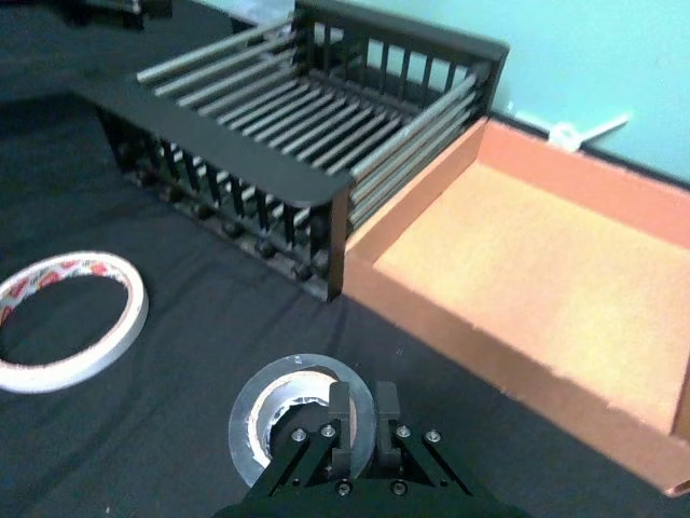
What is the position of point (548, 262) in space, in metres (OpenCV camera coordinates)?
(0.142, -0.002, 0.299)

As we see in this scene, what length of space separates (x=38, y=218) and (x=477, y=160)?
1.176ft

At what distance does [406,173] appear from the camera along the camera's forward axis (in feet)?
0.955

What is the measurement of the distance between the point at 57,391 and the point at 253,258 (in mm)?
133

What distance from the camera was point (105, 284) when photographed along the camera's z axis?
0.271 meters

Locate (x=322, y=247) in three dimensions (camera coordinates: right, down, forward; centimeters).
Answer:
(-1.4, -1.0, 24.5)

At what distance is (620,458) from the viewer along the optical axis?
0.667ft

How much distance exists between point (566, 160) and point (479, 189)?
0.227 feet

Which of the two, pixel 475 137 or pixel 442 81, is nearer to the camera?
pixel 475 137

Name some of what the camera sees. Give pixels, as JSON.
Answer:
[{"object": "silver tape", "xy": [283, 417]}]

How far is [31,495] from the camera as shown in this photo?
18.8 centimetres

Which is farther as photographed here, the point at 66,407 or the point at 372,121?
the point at 372,121

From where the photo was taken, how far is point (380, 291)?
25.0 cm

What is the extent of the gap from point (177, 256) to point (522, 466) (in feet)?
0.797

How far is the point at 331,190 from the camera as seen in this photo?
8.08 inches

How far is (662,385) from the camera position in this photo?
236 millimetres

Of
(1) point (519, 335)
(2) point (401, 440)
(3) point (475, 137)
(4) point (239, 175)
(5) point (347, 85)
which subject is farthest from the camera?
(5) point (347, 85)

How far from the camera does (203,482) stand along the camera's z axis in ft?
0.635
